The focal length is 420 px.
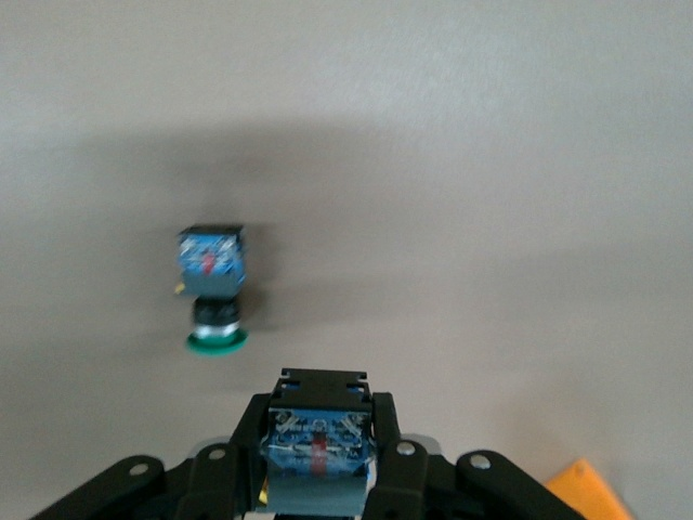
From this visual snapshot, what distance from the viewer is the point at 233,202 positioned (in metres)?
0.264

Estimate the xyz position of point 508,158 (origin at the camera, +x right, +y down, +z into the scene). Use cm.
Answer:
(9.8, -6.3, 25.7)

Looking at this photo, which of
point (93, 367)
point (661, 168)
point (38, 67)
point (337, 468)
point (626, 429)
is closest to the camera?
point (337, 468)

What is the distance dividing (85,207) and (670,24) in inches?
14.32

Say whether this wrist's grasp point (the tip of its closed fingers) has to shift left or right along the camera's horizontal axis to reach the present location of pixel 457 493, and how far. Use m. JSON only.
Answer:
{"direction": "right", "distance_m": 0.038}

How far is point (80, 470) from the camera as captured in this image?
32.9 centimetres

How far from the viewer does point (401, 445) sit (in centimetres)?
11.7

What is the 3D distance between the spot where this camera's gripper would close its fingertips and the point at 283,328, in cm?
13.4

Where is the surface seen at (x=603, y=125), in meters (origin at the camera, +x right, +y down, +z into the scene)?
(0.154, -0.083, 0.252)

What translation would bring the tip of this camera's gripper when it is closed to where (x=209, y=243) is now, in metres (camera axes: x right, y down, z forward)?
(-0.071, -0.071, 0.082)

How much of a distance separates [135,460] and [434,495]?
0.078 metres

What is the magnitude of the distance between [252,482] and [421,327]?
18.7 centimetres

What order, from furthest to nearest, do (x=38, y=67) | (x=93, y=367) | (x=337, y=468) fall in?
(x=93, y=367) → (x=38, y=67) → (x=337, y=468)

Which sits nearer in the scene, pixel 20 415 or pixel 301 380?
pixel 301 380

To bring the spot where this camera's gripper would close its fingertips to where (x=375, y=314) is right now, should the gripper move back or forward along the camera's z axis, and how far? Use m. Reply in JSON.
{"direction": "forward", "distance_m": 0.126}

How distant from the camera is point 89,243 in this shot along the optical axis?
27.1 cm

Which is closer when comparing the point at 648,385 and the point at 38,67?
the point at 38,67

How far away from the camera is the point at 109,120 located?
247mm

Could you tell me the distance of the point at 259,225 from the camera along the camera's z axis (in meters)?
0.269

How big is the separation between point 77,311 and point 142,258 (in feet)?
0.209

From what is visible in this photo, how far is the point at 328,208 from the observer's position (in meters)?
0.266

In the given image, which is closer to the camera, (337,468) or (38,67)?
(337,468)

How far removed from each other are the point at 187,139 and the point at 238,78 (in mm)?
47

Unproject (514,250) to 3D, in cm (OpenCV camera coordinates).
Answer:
(11.0, -0.7, 27.7)

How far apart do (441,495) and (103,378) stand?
0.285 meters

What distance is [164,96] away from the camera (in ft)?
0.799

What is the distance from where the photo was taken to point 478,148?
0.255 metres
